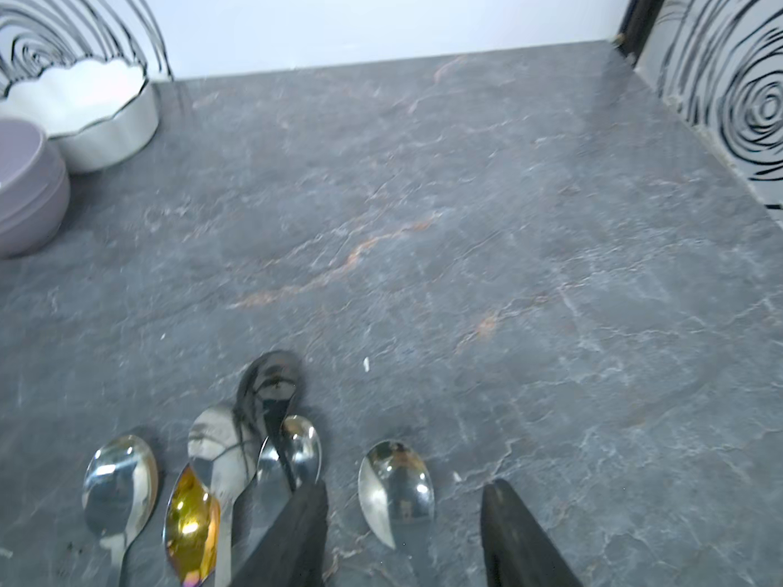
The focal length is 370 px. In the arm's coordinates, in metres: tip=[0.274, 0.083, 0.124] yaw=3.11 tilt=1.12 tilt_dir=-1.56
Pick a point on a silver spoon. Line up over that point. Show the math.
Silver spoon: at (222, 439)
Spot straight below the gripper: (421, 546)
Offset right in the image ≈ -0.114 m
Offset up in the image ≈ 0.046 m
Image right, in the arm's axes = (cos(yaw), sin(yaw)) = (cos(3.11), sin(3.11)) = (-1.000, 0.032)
Image up, in the arm's axes = (-sin(yaw), cos(yaw)) = (-0.032, -1.000)
Move = offset right × image right + offset up × image up = -0.114 × (-1.000, 0.032) + 0.046 × (-0.032, -1.000) = (0.113, -0.050) m
Target = tip + move = (0.274, 0.083) + (0.113, -0.050) = (0.387, 0.033) m
Distance to move = √(0.113² + (-0.050)²) = 0.124 m
Lined up already (within 0.02 m)? 0.124 ≥ 0.02, so no
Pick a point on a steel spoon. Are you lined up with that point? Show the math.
Steel spoon: at (192, 516)
Spot straight below the gripper: (421, 546)
Offset right in the image ≈ -0.112 m
Offset up in the image ≈ 0.008 m
Image right, in the arm's axes = (cos(yaw), sin(yaw)) = (cos(3.11), sin(3.11)) = (-1.000, 0.032)
Image up, in the arm's axes = (-sin(yaw), cos(yaw)) = (-0.032, -1.000)
Move = offset right × image right + offset up × image up = -0.112 × (-1.000, 0.032) + 0.008 × (-0.032, -1.000) = (0.112, -0.012) m
Target = tip + move = (0.274, 0.083) + (0.112, -0.012) = (0.386, 0.071) m
Distance to move = √(0.112² + (-0.012)²) = 0.113 m
Lined up (within 0.02 m)? 0.113 ≥ 0.02, so no
